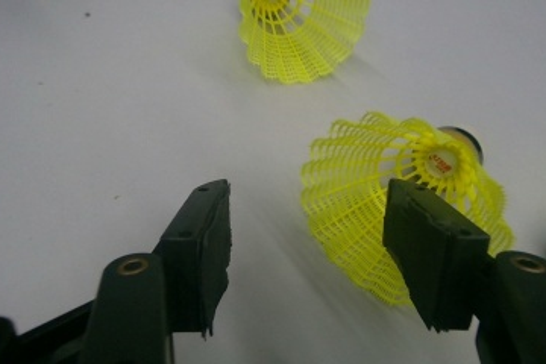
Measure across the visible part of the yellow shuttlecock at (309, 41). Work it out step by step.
Physical span ≈ 5.7 cm
Edges: (244, 41), (355, 41)
Apparent span = 355 − 244 = 111 px
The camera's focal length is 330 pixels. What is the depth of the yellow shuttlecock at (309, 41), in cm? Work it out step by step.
Distance from the camera = focal length × physical span / apparent span = 330 × 5.7 / 111 = 16.9 cm
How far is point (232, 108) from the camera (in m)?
0.156
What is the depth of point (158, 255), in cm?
6.3
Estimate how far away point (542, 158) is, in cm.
16.9
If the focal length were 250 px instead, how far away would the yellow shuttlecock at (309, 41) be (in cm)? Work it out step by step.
Distance from the camera = focal length × physical span / apparent span = 250 × 5.7 / 111 = 12.8 cm
